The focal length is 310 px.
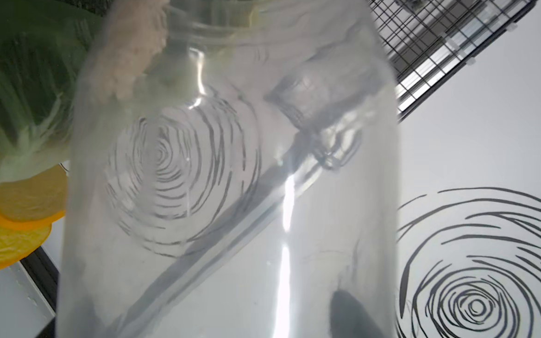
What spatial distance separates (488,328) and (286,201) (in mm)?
523

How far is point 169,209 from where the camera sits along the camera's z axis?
6.6 centimetres

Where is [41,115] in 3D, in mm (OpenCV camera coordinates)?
(-89, -19, 105)

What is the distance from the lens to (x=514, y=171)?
44.3 centimetres

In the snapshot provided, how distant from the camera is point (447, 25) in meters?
0.383

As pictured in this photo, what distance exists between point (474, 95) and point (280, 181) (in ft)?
1.438

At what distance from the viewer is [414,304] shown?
19.37 inches

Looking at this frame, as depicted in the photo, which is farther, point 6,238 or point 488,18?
point 488,18

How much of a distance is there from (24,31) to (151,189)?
4.37 inches

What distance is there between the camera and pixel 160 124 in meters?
0.074

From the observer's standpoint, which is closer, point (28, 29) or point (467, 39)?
point (28, 29)

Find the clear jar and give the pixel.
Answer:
(224,190)

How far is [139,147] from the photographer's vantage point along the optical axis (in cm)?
7.2

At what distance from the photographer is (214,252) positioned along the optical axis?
0.202 feet

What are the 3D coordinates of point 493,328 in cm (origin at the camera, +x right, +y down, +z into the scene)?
(27.7, 18.6, 48.5)

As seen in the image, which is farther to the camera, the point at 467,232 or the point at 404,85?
the point at 467,232

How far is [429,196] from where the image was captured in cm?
46.0

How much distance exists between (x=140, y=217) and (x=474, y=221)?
1.596ft
